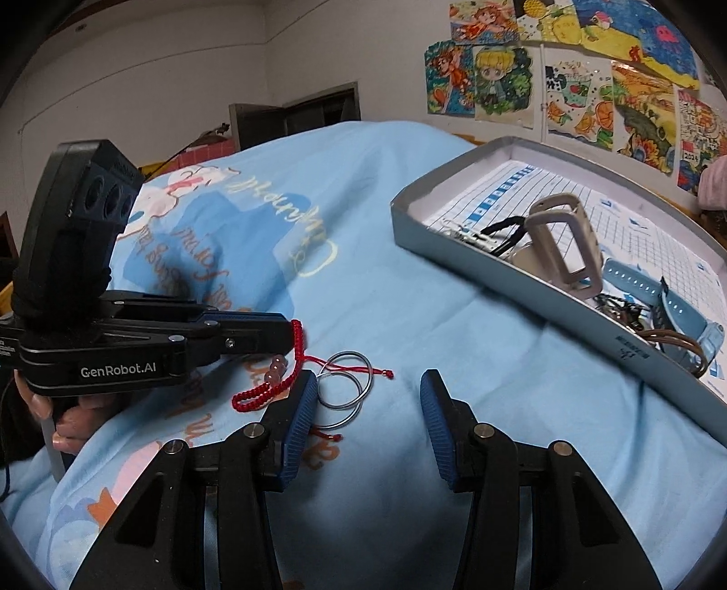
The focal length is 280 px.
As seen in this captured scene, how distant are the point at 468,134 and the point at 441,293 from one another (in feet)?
3.690

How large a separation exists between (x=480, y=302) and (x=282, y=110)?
226.5 cm

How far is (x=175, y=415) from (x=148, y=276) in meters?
0.116

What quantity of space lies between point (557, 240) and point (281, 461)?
223mm

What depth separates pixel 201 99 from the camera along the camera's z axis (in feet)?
4.645

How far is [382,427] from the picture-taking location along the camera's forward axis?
0.101 meters

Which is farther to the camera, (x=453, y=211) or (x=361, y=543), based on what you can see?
(x=453, y=211)

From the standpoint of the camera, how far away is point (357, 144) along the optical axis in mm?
289

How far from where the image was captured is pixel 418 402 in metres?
0.111

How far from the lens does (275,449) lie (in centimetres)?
6.9

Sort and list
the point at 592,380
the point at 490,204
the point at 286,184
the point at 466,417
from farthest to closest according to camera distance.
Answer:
the point at 286,184 → the point at 490,204 → the point at 592,380 → the point at 466,417

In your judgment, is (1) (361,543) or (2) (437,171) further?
(2) (437,171)

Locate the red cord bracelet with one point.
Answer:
(268, 392)

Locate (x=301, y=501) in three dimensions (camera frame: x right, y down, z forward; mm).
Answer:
(-23, 70, 81)

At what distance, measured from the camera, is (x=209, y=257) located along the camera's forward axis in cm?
18.4

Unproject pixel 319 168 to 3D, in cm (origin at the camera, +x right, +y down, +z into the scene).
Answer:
(-4.9, -14.6, 26.7)

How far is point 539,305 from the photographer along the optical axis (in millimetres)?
135

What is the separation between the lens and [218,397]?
0.374 feet
